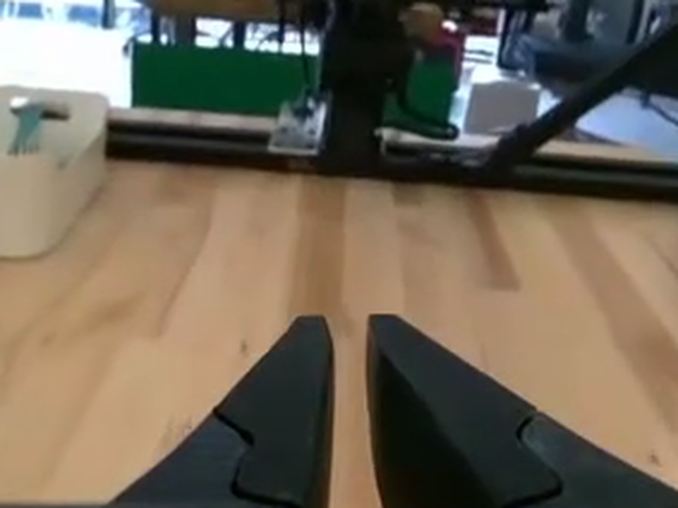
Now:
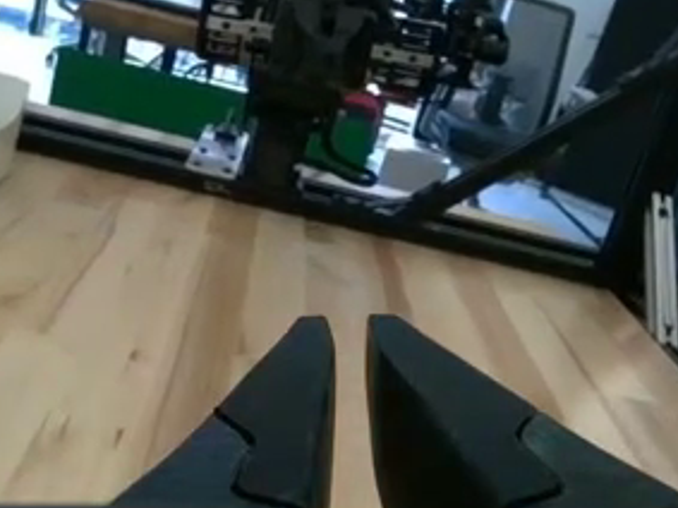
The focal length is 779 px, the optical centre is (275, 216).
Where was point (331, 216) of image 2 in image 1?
[419, 176]
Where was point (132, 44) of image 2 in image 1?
[202, 23]
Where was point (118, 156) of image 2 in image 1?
[202, 150]
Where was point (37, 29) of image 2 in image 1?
[109, 22]
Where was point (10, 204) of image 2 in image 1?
[110, 215]
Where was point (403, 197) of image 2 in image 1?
[489, 145]
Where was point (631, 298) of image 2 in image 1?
out of view
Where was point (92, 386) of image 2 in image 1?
[208, 384]
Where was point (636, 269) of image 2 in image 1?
out of view
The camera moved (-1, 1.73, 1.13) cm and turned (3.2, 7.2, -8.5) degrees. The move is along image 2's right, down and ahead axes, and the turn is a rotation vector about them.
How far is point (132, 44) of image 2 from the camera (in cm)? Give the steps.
In image 1: (202, 23)
Lens distortion: small
Without the rotation = (202, 23) rotated by (-3.2, -7.2, 8.5) degrees = (130, 50)
Parallax in y = 50 - 44 = 6 px, too small to triangulate
Depth ~ 214.0 cm
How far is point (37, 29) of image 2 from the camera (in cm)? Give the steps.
In image 1: (109, 22)
Lens distortion: small
Without the rotation = (109, 22) rotated by (-3.2, -7.2, 8.5) degrees = (35, 32)
Parallax in y = 32 - 29 = 3 px, too small to triangulate
Depth ~ 424.7 cm
